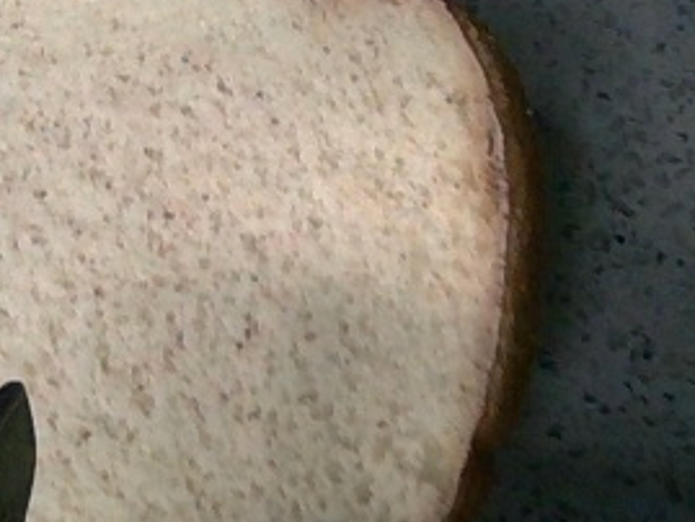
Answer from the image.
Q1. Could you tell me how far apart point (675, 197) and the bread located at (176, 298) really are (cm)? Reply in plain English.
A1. The direct distance between point (675, 197) and the bread located at (176, 298) works out to 7.8 centimetres.

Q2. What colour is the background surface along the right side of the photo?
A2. Dark grey with darker specks

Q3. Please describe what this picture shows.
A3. A close view of a slice of bread with its crust on the right, lying on a speckled surface, with a dark pointed tip at the lower left edge.

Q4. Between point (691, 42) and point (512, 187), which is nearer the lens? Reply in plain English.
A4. Between point (512, 187) and point (691, 42), the lens is nearest to point (512, 187).

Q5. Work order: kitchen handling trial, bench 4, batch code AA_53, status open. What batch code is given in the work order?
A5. The batch code is AA_53.

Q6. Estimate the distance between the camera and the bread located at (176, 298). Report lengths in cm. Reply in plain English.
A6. Relative to the camera, the bread located at (176, 298) sits at a depth of 15.1 centimetres.

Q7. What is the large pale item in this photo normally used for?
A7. It is food, often eaten as toast or used to make a sandwich.

